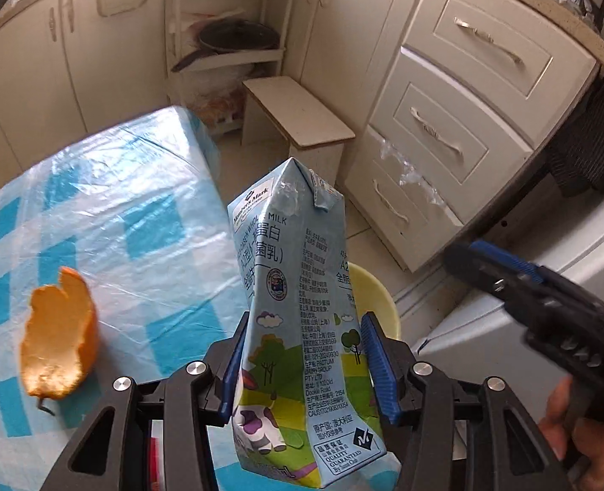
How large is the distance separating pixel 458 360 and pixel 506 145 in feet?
1.29

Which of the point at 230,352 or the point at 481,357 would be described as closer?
the point at 230,352

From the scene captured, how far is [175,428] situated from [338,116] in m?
0.73

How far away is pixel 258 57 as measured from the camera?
659mm

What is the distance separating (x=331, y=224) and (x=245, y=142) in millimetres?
843

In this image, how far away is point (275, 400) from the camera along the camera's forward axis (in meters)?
0.07

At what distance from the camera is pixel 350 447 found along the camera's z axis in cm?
6.9

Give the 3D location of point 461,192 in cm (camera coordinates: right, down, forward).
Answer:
(30.4, -10.2, 42.4)

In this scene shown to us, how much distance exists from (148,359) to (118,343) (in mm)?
28

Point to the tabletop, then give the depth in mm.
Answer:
[109,231], 188 mm

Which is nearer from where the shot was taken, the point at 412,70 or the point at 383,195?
the point at 412,70

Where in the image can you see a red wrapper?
[156,464]

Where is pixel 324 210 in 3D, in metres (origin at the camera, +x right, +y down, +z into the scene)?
(0.009, -0.015, 0.109)

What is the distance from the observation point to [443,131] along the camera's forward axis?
403 mm

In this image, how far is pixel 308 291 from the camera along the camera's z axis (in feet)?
0.32

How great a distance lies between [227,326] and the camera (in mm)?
168

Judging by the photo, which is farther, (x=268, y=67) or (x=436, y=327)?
(x=268, y=67)

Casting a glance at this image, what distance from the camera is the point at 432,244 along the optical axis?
21.22 inches

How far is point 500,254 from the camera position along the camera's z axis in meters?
0.14
